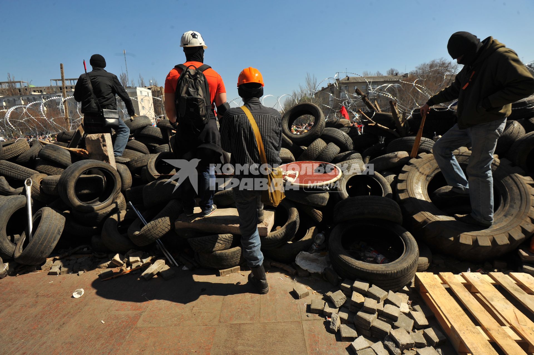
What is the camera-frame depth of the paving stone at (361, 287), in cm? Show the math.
Opposite edges: (353, 283), (367, 289)
True size across the line of sight ≈ 18.0 cm
Apparent size = √((367 - 353)² + (289 - 283)²) = 15 px
Focal length ≈ 260 px
Distance from the camera = focal length × true size / apparent size = 260 × 18.0 / 15 = 312.0 cm
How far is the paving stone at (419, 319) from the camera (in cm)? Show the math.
Opposite edges: (412, 310), (421, 328)
True size across the line of sight ≈ 19.9 cm
Apparent size = √((421 - 412)² + (328 - 310)²) = 20 px
Distance from the camera = focal length × true size / apparent size = 260 × 19.9 / 20 = 258.7 cm
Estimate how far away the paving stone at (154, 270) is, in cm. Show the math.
Opposite edges: (143, 278), (164, 259)
True size across the line of sight ≈ 38.8 cm
Apparent size = √((164 - 143)² + (278 - 259)²) = 28 px
Distance from the camera = focal length × true size / apparent size = 260 × 38.8 / 28 = 360.3 cm
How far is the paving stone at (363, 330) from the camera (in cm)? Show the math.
Opposite edges: (355, 327), (371, 334)
True size across the line of sight ≈ 17.1 cm
Apparent size = √((371 - 355)² + (334 - 327)²) = 17 px
Distance from the camera = focal length × true size / apparent size = 260 × 17.1 / 17 = 261.5 cm
